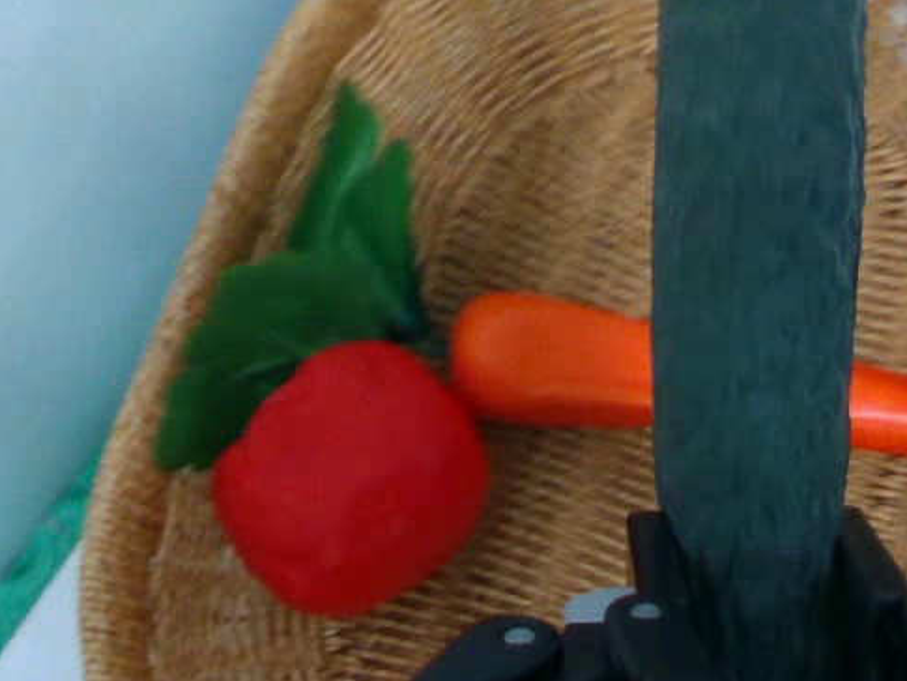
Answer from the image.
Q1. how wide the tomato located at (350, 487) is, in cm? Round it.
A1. 8cm

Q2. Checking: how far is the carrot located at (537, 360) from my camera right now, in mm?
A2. 338mm

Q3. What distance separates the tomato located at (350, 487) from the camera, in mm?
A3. 307mm

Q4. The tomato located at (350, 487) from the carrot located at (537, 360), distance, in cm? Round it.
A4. 7cm

